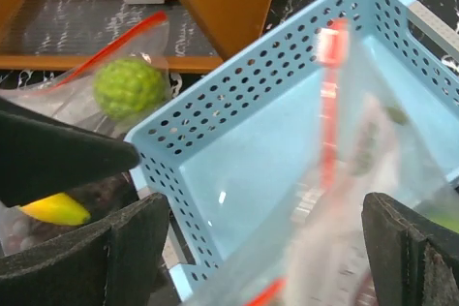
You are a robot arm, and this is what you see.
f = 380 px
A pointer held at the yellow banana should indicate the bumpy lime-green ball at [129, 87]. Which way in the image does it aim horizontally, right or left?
right
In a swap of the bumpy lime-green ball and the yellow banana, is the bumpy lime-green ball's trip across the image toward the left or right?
left
